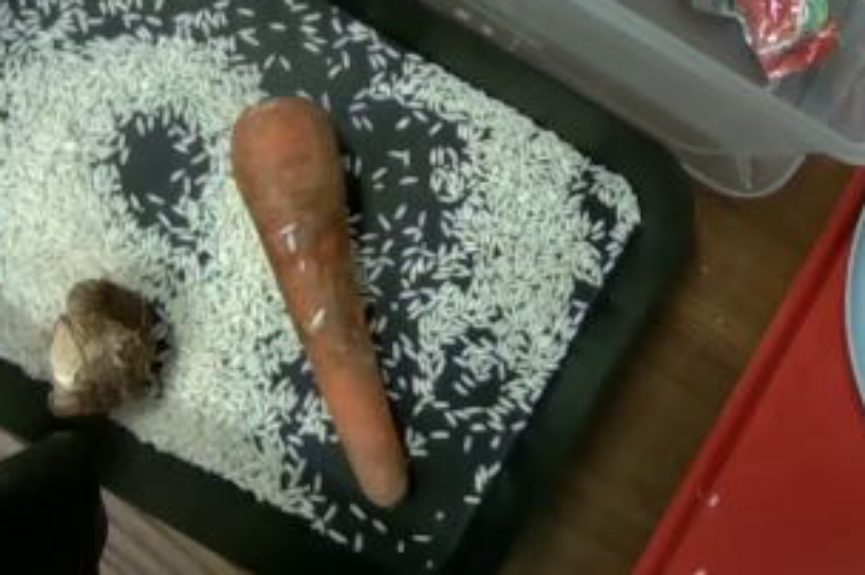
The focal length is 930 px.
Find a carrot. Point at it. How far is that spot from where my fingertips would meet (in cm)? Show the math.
Where the fingertips would meet: at (547, 482), depth ≈ 9.5 cm
Carrot: at (285, 152), depth ≈ 30.5 cm
Ahead = object depth - fingertip depth = 30.5 - 9.5 = 21.0 cm
Right of the fingertips ≈ -8.8 cm
Down from the fingertips ≈ -3.5 cm
Straight-line distance = √(ahead² + right² + down²) = √(21.0² + (-8.8)² + (-3.5)²) = 23.0 cm
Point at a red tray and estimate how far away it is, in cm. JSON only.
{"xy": [803, 567], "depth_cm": 34.7}
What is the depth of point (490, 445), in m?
0.337
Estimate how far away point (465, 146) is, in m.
0.348
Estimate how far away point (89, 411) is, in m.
0.300
